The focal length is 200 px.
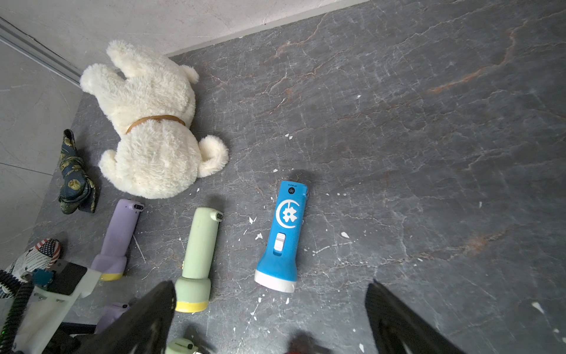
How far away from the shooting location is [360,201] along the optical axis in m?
0.238

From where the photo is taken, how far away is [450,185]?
0.211 meters

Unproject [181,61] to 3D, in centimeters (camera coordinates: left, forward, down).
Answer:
(20.0, 43.6, -23.7)

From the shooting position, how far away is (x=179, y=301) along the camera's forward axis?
0.794ft

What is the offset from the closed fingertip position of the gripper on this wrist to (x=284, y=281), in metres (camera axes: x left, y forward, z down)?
(-0.012, 0.113, 0.051)

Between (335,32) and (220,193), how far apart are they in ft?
0.983

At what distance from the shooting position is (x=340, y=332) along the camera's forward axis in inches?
8.37

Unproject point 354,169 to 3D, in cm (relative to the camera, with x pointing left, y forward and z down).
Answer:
(-10.3, 25.0, -0.9)

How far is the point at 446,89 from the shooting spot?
0.237m

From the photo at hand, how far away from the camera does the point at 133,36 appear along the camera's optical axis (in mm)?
460

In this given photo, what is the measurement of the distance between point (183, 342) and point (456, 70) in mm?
466

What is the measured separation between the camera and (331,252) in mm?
236

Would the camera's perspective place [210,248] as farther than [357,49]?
No

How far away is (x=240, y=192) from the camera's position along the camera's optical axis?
29.9 centimetres

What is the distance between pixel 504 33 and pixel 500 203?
7.44 inches

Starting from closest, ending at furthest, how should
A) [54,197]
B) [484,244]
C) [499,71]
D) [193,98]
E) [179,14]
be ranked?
[484,244]
[499,71]
[193,98]
[179,14]
[54,197]

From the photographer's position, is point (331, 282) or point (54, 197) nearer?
point (331, 282)

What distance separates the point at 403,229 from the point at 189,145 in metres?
0.293

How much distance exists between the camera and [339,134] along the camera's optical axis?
269 millimetres

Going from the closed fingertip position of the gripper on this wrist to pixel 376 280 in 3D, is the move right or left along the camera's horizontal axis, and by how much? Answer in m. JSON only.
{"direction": "right", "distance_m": 0.111}

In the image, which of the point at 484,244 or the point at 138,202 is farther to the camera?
the point at 138,202

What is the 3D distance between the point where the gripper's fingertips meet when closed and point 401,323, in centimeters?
5.2

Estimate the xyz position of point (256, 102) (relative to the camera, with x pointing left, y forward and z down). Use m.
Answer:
(0.028, 0.333, -0.118)

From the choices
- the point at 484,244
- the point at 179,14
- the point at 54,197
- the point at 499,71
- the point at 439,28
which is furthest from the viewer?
the point at 54,197

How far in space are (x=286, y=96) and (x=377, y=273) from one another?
10.10 inches

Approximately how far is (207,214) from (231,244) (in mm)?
53

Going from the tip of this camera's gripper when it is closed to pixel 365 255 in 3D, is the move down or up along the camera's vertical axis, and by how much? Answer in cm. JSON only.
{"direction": "down", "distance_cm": 3.2}
